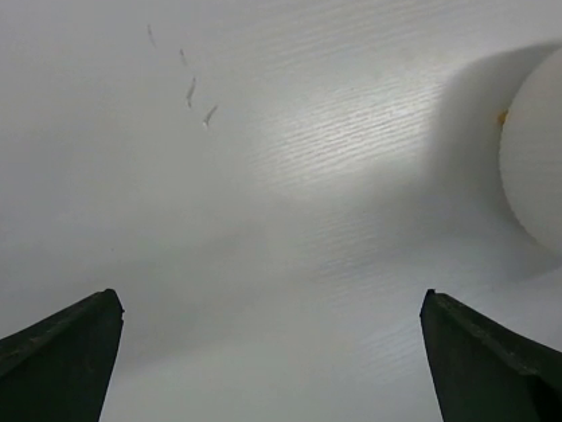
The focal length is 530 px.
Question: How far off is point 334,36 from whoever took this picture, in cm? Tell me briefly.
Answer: Maybe 32.7 cm.

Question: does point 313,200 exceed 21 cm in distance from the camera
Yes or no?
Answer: yes

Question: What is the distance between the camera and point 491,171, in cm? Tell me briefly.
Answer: Depth: 35.0 cm.

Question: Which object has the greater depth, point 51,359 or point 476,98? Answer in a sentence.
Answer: Point 476,98, it's more distant.

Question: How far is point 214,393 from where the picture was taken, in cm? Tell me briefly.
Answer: Close to 33.8 cm.

